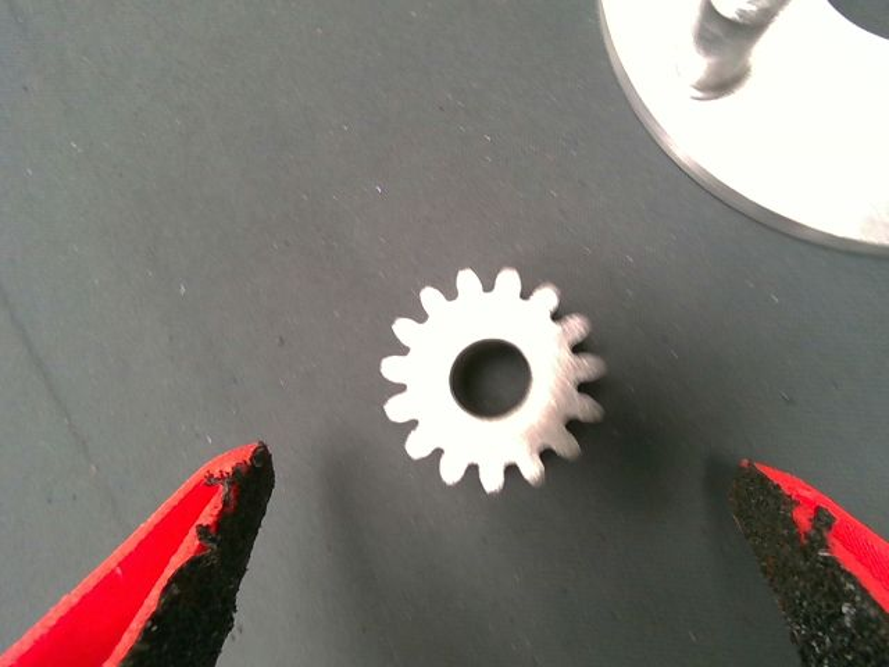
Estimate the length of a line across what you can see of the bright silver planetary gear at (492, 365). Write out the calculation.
True span ≈ 3.8 cm
Opposite edges: (492, 291), (492, 492)
Span in the image = 492 − 291 = 201 px
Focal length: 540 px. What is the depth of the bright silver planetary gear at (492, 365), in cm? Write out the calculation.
Depth = focal length × true span / span in the image = 540 × 3.8 / 201 = 10.2 cm
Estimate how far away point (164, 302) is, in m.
0.135
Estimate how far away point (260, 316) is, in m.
0.132
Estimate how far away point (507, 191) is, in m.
0.126
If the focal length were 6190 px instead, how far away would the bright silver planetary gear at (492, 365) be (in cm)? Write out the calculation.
Depth = focal length × true span / span in the image = 6190 × 3.8 / 201 = 117.0 cm
